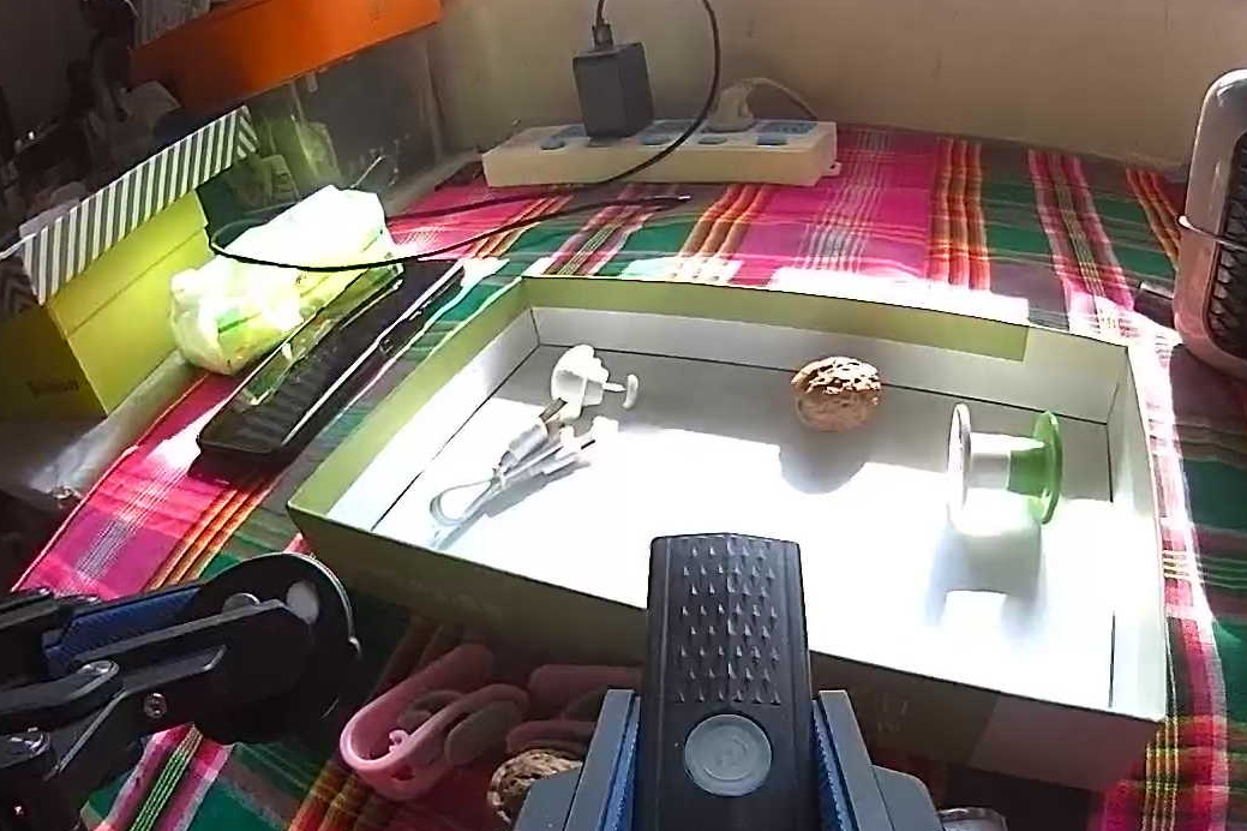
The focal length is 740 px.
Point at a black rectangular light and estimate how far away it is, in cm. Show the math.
Position in the image: (726, 709)
Edge pixels: (640, 721), (813, 721)
Size in pixels = 813 - 640 = 173 px
Actual size ~ 2.6 cm
Depth = focal length * actual size / size in pixels = 740 * 2.6 / 173 = 11.1 cm
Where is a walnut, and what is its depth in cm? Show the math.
Position in the image: (834, 393)
Edge pixels: (792, 394), (881, 394)
Size in pixels = 881 - 792 = 89 px
Actual size ~ 3.0 cm
Depth = focal length * actual size / size in pixels = 740 * 3.0 / 89 = 24.9 cm
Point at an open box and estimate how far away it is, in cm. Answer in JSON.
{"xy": [1144, 685], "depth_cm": 14.4}
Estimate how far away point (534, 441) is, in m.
0.25
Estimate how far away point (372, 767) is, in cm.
16.0
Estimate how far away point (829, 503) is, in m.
0.23
